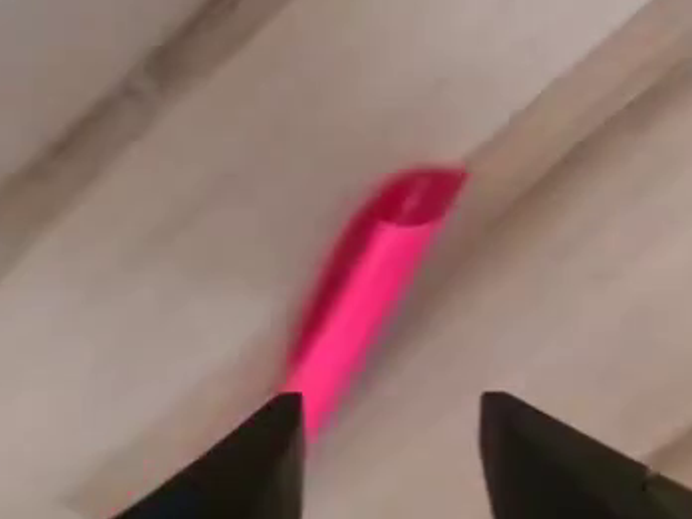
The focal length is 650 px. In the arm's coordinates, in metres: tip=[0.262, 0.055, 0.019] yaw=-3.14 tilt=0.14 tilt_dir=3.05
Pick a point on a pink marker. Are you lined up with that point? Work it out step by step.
Pink marker: at (394, 227)
Where the gripper would land: (367, 351)
Error right in the image ≈ 0.005 m
Error up in the image ≈ 0.027 m
Image right, in the arm's axes = (cos(yaw), sin(yaw)) = (cos(-3.14), sin(-3.14)) = (-1.000, -0.002)
Image up, in the arm's axes = (-sin(yaw), cos(yaw)) = (0.002, -1.000)
Move = error right * image right + error up * image up = 0.005 * (-1.000, -0.002) + 0.027 * (0.002, -1.000) = (-0.005, -0.027) m
New position = tip + move = (0.262, 0.055) + (-0.005, -0.027) = (0.257, 0.028) m
Distance to move = sqrt((-0.005)^2 + (-0.027)^2) = 0.027 m
Lined up (within 0.02 m)? 0.027 >= 0.02, so no
